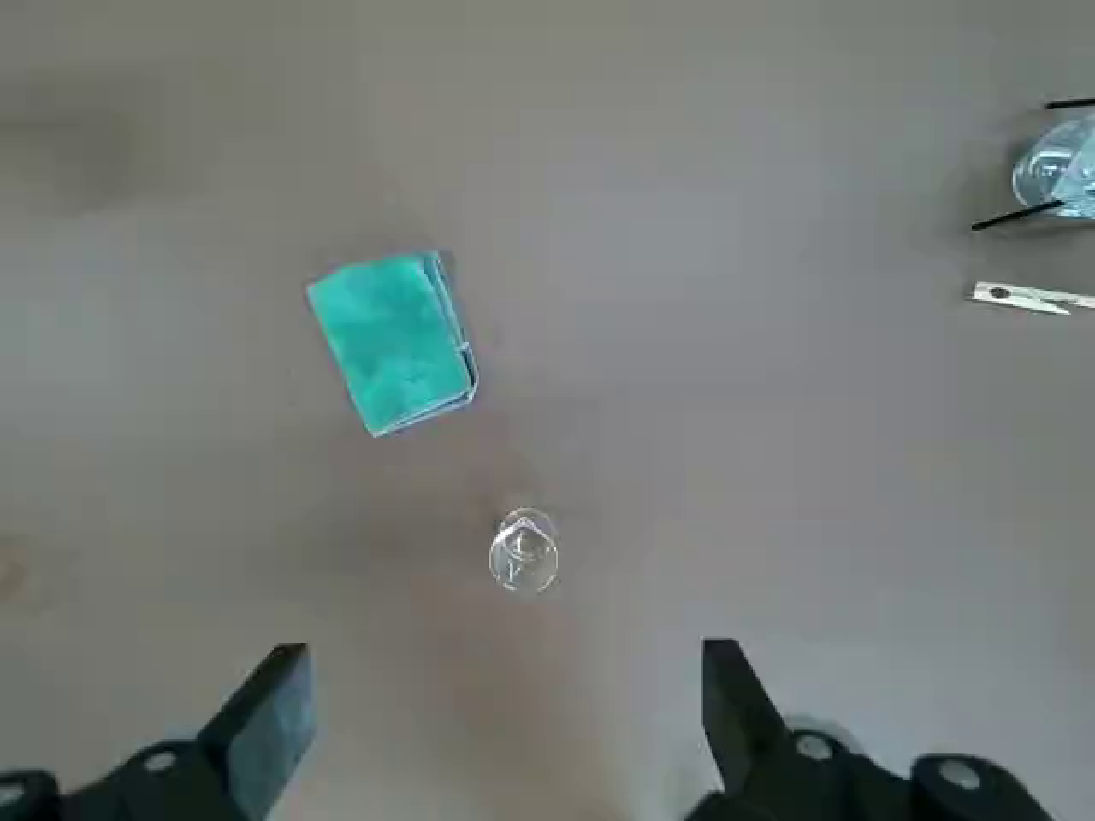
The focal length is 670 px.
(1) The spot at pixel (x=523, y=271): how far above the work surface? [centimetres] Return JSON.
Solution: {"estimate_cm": 0.0}
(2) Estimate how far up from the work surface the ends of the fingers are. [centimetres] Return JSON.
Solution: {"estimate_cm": 46.3}
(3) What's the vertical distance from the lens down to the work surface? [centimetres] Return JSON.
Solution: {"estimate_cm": 60.8}
